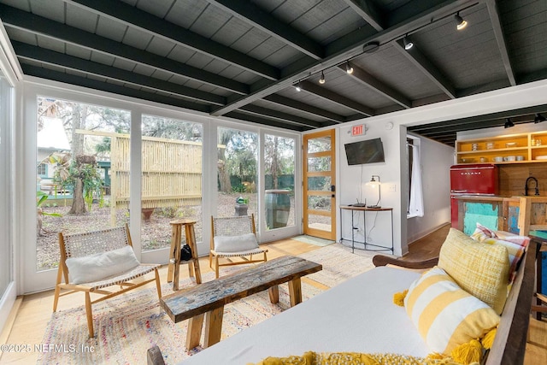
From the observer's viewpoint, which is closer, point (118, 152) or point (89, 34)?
point (89, 34)

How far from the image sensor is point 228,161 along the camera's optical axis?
14.3 feet

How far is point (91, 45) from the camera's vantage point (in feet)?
6.82

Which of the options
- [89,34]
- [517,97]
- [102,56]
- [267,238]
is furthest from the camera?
[267,238]

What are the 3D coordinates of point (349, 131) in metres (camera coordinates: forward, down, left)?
(4.66, -1.00, -1.49)

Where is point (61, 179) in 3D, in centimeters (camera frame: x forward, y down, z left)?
(286, -3, 253)

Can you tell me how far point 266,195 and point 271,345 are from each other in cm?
395

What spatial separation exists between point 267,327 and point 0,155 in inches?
112

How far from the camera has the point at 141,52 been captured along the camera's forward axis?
233cm

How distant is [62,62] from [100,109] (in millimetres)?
772

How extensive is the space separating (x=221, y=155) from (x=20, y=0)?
2823 millimetres

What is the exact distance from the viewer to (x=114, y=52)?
7.16ft

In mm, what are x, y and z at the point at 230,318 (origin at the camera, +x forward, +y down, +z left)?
(2158, 1227, 390)

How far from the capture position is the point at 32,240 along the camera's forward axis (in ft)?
8.73

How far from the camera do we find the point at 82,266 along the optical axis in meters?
2.15

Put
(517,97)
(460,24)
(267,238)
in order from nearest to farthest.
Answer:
(460,24)
(517,97)
(267,238)

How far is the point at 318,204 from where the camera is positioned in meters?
5.22

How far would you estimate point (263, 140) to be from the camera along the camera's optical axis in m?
4.87

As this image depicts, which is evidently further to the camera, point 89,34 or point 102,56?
point 102,56

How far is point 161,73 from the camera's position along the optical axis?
2809mm

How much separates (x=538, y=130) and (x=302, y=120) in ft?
13.8

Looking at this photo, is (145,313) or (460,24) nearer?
(460,24)

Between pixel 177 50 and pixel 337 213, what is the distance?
153 inches
